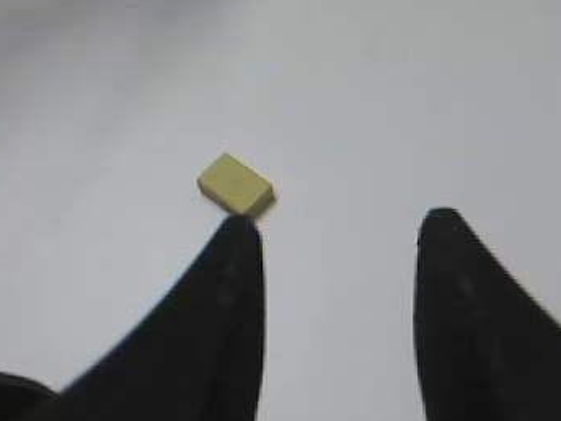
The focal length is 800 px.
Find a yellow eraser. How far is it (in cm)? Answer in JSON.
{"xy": [229, 181], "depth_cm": 38.3}
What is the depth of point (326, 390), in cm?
33.2
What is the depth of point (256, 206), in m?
0.379
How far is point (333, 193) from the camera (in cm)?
39.1
